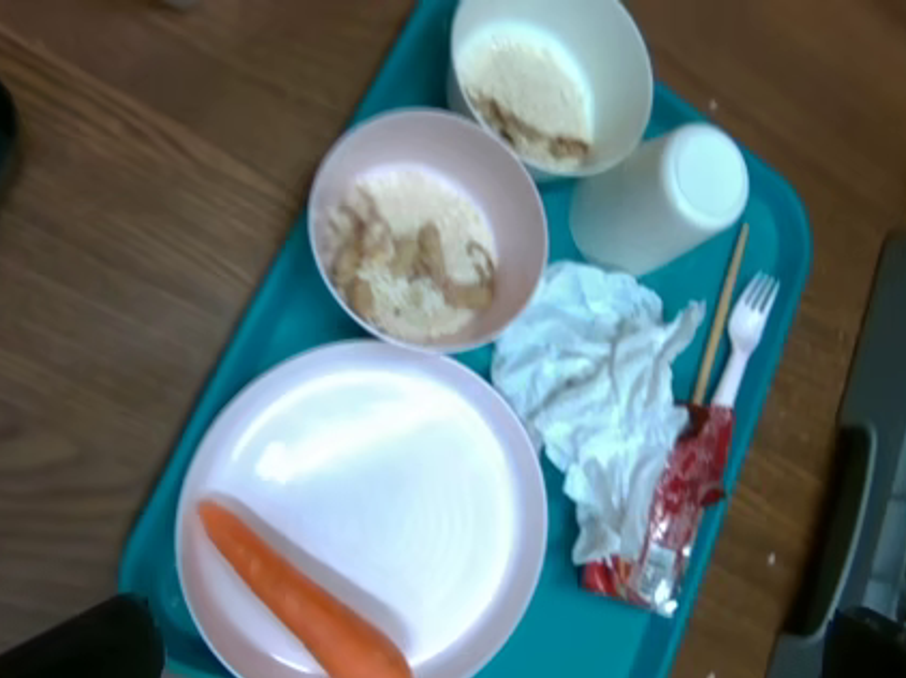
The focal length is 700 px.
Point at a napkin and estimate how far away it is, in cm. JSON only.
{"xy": [589, 350], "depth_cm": 38.8}
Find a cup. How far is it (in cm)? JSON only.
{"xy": [651, 207], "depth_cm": 35.8}
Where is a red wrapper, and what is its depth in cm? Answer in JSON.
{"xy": [643, 580], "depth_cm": 38.7}
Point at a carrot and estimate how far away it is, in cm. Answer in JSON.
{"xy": [355, 653], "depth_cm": 32.7}
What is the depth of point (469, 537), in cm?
38.0
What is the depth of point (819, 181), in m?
0.507
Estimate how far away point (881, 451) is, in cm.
46.1
